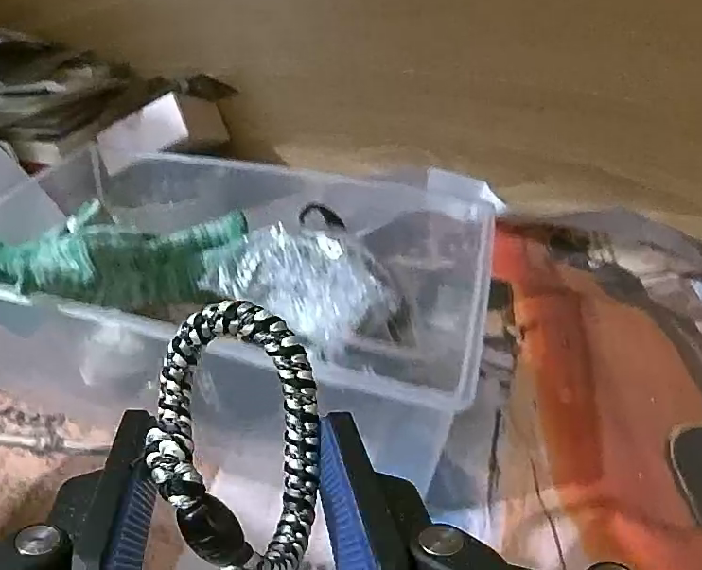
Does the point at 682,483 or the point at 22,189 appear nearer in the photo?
the point at 682,483

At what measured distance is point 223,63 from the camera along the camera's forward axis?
0.413 m

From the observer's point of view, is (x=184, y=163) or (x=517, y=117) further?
(x=517, y=117)

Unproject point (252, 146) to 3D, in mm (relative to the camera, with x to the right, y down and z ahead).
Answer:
(-75, -108, 444)

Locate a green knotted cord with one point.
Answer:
[108, 259]

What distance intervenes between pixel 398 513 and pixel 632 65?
36.5 centimetres

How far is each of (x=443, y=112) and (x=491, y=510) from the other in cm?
27.4

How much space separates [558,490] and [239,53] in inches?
14.01

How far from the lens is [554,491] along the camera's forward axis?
231mm

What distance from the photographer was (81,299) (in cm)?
20.5

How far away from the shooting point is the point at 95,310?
0.200 m

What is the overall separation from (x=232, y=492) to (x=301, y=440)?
0.118 metres

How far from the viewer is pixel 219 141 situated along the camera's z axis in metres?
0.421

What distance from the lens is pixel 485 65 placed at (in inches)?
14.70

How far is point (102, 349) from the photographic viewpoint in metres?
0.207

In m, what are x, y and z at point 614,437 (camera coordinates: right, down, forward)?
(0.131, 0.072, 0.258)

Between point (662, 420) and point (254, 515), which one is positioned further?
point (662, 420)

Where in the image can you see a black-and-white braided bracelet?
[236,410]

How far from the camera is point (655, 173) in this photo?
0.377 metres
